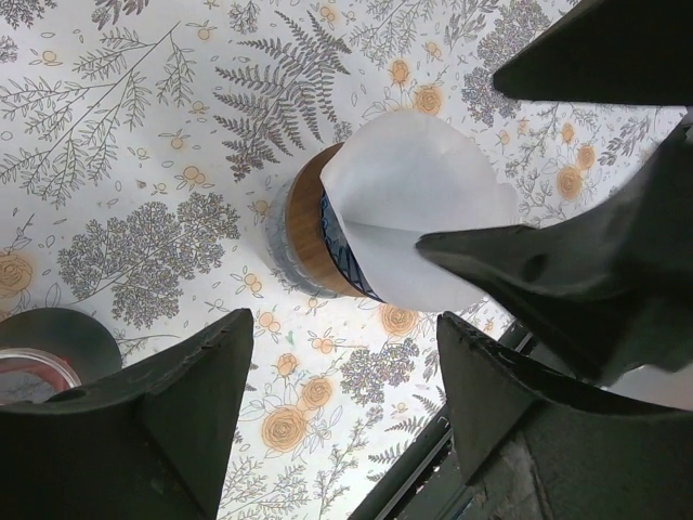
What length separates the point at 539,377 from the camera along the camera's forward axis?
8.6 cm

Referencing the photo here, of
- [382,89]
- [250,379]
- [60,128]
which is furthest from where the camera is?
[382,89]

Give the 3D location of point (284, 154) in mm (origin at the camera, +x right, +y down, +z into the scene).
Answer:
(-54, -92, 356)

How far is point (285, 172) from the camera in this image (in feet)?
1.171

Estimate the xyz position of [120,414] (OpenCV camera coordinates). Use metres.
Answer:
(-0.034, 0.023, 0.063)

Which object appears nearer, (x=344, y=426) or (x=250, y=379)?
(x=250, y=379)

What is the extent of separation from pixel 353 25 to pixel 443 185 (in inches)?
9.07

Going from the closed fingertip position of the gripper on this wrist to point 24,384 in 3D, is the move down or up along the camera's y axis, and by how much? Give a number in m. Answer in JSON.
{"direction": "down", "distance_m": 0.033}

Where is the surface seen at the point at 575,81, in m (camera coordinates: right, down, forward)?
(0.090, -0.072, 0.165)

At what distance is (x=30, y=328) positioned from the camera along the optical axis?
25.7 cm

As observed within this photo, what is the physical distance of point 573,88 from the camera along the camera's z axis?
168mm

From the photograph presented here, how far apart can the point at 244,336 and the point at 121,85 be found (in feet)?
0.871

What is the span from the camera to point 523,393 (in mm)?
76

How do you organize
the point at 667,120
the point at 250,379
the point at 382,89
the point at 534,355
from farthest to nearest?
the point at 667,120 → the point at 534,355 → the point at 382,89 → the point at 250,379

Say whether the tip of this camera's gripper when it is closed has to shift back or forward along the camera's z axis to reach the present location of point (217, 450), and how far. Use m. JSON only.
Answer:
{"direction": "back", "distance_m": 0.039}

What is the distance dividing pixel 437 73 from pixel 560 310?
0.342 metres

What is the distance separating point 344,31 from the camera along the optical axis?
0.370 meters

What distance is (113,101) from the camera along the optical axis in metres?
0.306

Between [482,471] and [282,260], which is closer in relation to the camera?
[482,471]

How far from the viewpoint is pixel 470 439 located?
4.25 inches

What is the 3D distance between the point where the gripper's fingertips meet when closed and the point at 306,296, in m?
0.224

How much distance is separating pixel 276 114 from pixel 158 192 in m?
0.114

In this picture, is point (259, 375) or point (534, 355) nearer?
point (259, 375)

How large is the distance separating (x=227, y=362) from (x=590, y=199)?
0.507 meters

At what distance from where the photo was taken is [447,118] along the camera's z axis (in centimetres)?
41.5

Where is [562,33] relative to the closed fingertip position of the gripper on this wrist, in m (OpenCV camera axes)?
(0.080, -0.103, 0.002)

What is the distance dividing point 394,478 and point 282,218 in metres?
0.278
